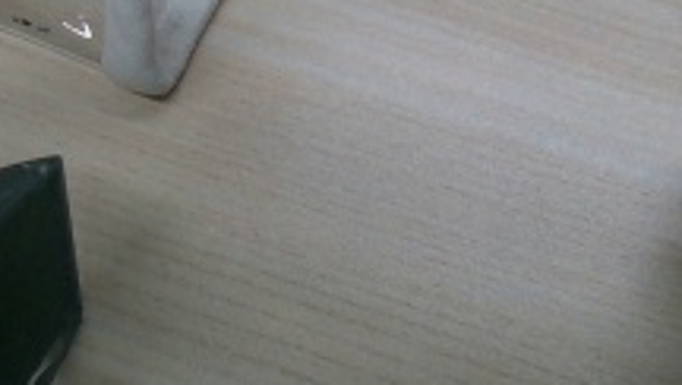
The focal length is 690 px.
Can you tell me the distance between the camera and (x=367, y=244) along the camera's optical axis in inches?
4.05

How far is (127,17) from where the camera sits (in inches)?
4.29

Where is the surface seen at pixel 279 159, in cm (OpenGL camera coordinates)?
(-1.0, 0.5, -10.8)

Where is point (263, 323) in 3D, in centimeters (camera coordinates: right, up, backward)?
(-1.1, -1.8, -9.9)

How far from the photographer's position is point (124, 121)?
0.111 metres

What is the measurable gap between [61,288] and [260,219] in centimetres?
3.2

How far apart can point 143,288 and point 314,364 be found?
0.088 ft

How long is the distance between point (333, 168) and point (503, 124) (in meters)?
0.028

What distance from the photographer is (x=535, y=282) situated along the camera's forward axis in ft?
0.329

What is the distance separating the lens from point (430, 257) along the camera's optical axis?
4.02 inches

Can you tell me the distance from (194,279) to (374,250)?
2.7 cm

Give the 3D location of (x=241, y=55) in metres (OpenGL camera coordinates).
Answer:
(-0.017, 0.023, -0.116)

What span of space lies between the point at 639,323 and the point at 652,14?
5.5cm

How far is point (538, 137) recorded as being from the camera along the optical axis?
109mm

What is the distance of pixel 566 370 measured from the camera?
0.096 metres

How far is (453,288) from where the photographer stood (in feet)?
0.328

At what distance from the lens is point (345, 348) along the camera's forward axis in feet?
0.319
